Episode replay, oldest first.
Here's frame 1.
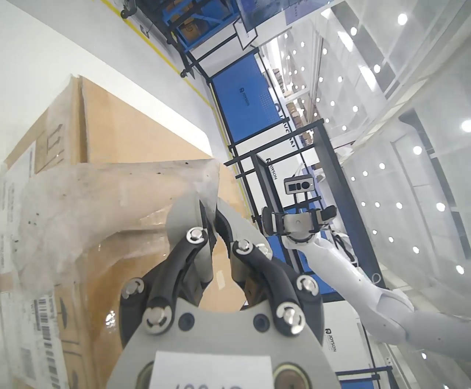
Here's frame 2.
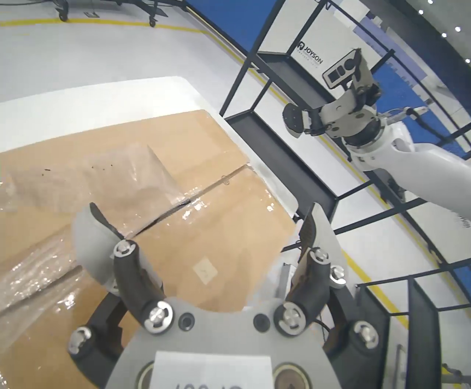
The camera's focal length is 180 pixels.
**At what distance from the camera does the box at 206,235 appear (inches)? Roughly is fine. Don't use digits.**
Seven inches.

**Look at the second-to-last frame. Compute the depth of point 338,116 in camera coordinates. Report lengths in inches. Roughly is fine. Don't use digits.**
One hundred eighty-four inches.

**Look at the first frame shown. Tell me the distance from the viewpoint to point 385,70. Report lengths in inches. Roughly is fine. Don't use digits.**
One hundred thirty-four inches.

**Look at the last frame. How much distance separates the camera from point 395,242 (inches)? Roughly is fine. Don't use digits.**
Eighty inches.

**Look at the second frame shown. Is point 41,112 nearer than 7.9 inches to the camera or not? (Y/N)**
N.

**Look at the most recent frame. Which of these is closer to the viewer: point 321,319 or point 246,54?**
Point 321,319.

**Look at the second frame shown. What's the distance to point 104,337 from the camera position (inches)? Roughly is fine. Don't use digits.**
Three inches.

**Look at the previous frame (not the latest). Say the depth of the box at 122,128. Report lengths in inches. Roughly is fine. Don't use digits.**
Six inches.

